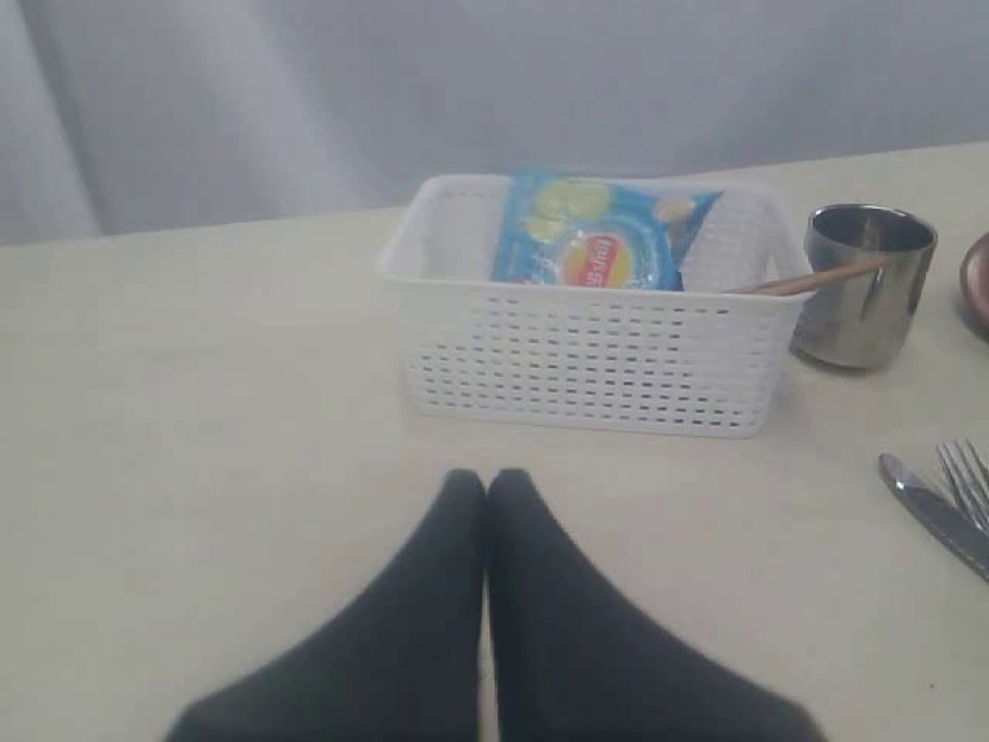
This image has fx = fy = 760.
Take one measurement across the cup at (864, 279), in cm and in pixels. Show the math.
True span ≈ 9.8 cm
Edges: (851, 370), (875, 208)
Span in pixels = sqrt((875 - 851)^2 + (370 - 208)^2) = 164 px
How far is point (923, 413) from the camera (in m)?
0.423
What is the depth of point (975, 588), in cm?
32.5
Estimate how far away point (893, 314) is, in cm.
42.3
